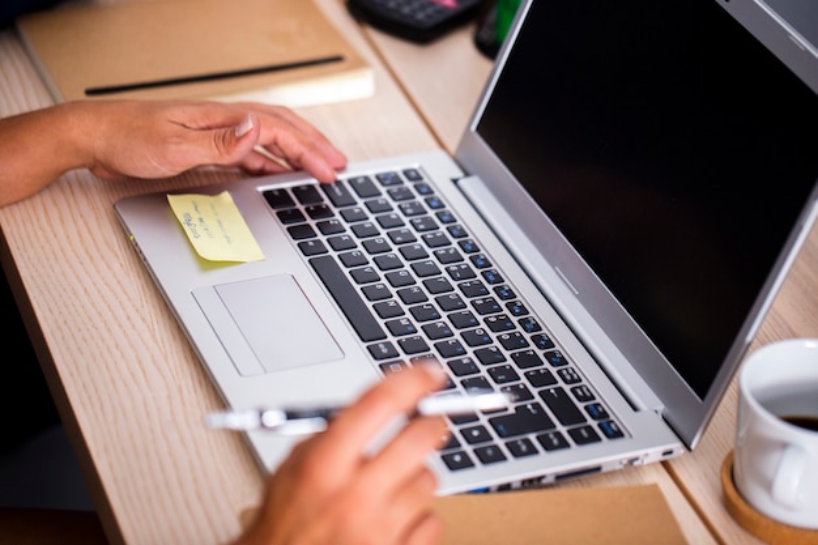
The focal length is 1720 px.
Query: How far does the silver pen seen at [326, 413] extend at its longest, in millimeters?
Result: Around 158 mm long.
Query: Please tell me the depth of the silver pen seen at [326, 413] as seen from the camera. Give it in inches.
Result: Roughly 35.7 in from the viewpoint.
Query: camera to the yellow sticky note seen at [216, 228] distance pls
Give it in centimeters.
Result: Its depth is about 106.3 cm.
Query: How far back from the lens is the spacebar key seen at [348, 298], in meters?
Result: The camera is 1.016 m from the spacebar key seen at [348, 298].
